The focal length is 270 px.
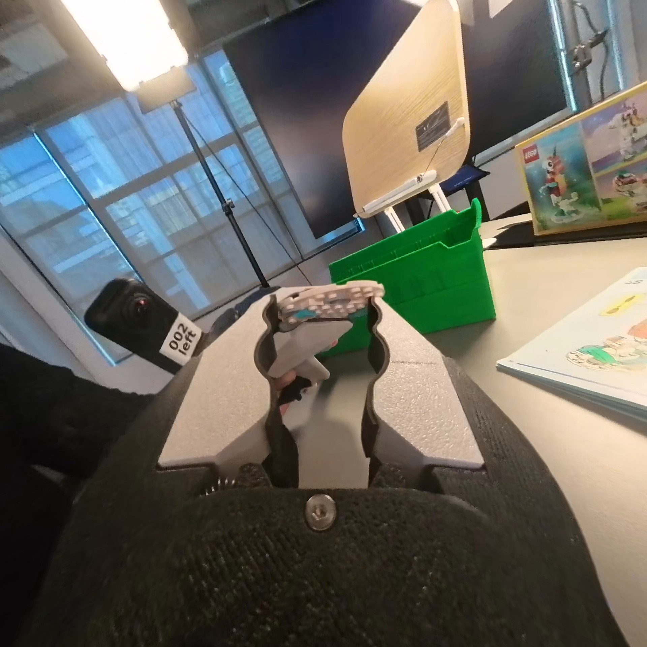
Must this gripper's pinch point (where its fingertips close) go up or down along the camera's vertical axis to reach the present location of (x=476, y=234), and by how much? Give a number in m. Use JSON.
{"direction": "up", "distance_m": 0.069}

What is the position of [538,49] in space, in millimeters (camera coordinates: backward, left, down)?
(-1480, -1175, -1496)

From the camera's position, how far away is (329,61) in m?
1.339

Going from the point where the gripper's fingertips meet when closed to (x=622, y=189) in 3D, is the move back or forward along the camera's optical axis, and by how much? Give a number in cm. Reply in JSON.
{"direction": "forward", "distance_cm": 16.9}

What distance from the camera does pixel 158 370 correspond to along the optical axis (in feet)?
9.304

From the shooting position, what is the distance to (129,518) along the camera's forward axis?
5.3 centimetres

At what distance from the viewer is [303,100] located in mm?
1360

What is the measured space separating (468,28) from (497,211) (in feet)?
6.818

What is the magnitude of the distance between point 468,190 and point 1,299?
376.9 centimetres

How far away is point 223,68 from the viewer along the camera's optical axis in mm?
2499

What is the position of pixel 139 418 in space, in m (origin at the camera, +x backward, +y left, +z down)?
(-0.072, 0.049, 0.025)

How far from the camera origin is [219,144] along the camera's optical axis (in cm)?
261.9

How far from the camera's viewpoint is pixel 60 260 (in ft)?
8.367

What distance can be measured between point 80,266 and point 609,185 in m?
3.522

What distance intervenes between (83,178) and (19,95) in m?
0.614

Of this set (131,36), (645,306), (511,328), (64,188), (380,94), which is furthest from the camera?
(64,188)

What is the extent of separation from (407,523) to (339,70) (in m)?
1.842

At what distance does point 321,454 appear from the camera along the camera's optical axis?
9.22 inches

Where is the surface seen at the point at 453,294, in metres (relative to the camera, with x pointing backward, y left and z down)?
(-0.291, -0.139, -0.031)

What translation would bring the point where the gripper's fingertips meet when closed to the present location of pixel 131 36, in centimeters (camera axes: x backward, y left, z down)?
(-56.4, 50.6, -74.5)

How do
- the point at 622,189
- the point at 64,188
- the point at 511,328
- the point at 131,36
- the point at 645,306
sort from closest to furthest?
the point at 645,306 → the point at 511,328 → the point at 622,189 → the point at 131,36 → the point at 64,188

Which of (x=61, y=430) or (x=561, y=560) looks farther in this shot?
(x=61, y=430)

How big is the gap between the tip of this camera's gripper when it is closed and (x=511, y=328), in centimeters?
21.4

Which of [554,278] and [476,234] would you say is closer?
[476,234]

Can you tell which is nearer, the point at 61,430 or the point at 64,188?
the point at 61,430

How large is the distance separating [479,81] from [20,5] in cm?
256.0

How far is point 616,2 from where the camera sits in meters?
2.998
